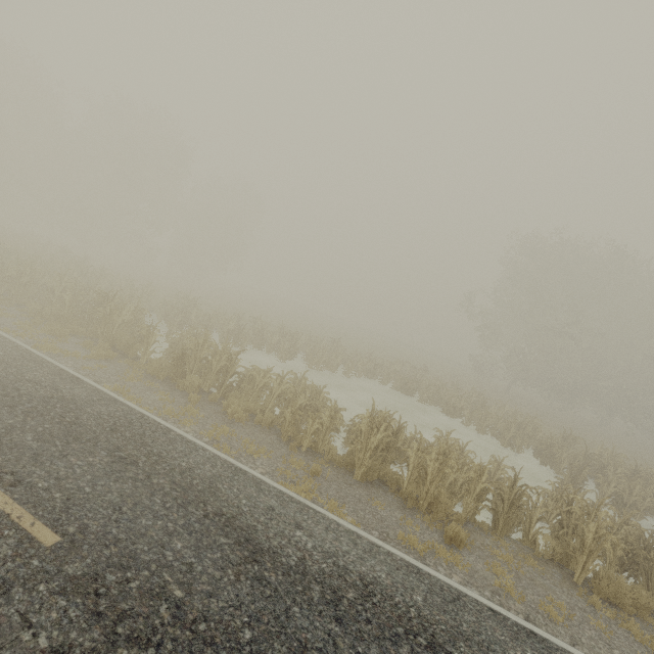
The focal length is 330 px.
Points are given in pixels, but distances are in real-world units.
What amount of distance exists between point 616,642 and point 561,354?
29.9 meters

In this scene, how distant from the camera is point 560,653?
5434 millimetres

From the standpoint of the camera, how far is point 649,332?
1243 inches

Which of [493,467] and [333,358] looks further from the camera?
[333,358]

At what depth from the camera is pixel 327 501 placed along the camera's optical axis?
7672 millimetres

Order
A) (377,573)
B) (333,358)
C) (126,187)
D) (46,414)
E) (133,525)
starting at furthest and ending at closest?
(126,187)
(333,358)
(46,414)
(377,573)
(133,525)

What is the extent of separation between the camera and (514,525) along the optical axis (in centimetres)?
915

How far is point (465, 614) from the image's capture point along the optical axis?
5.54 m

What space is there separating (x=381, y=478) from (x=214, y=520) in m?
5.31

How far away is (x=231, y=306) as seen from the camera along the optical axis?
32.7 metres

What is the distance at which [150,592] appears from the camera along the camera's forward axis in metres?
4.17

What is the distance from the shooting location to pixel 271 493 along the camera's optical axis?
7.01 m

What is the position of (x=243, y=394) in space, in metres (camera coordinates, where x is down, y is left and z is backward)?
(2.44, 2.99, -11.74)

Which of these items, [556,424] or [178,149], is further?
[178,149]

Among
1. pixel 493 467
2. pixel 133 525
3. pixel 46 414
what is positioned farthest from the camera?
pixel 493 467

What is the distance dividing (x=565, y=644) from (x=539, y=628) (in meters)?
0.41

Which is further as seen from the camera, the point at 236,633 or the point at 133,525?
the point at 133,525

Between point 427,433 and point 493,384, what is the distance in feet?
95.8
